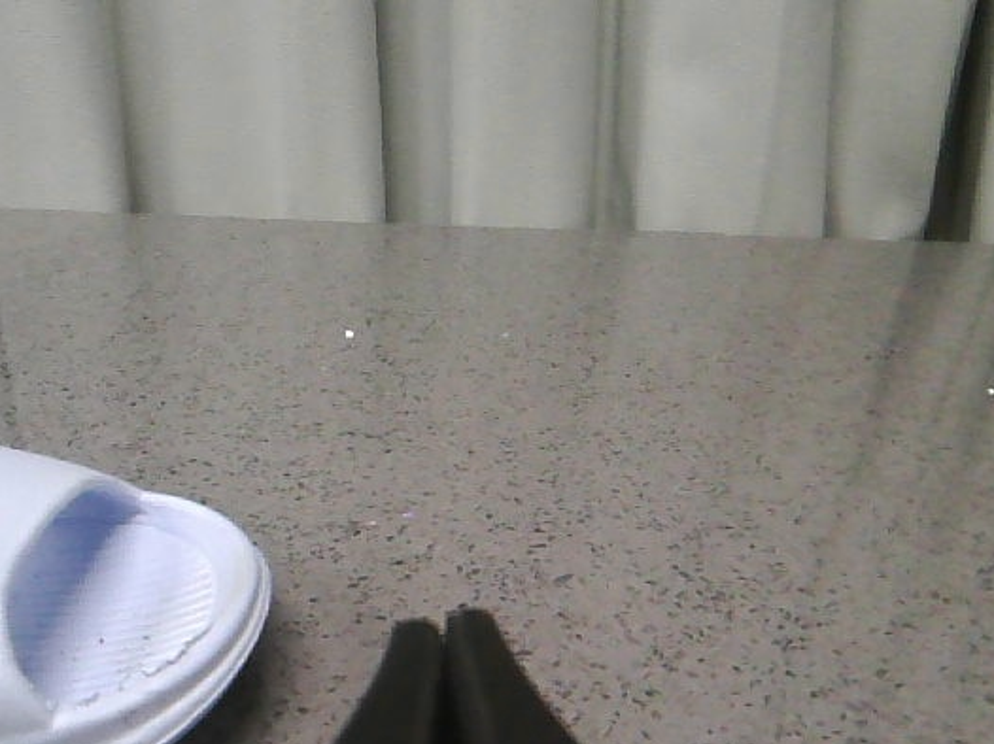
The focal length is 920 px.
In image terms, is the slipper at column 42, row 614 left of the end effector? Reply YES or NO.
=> YES
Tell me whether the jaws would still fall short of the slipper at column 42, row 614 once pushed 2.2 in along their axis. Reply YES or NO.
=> YES
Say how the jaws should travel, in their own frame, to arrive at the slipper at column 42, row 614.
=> 3.5 in to the left, 1.6 in down, 3.2 in forward
